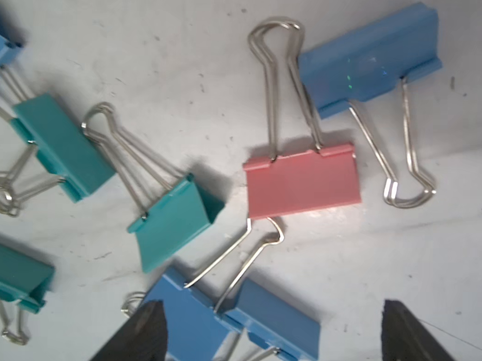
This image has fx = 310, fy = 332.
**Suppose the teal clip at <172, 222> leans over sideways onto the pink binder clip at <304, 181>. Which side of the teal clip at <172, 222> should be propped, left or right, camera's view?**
right

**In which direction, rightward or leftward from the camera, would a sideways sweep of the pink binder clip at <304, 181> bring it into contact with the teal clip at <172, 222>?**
leftward

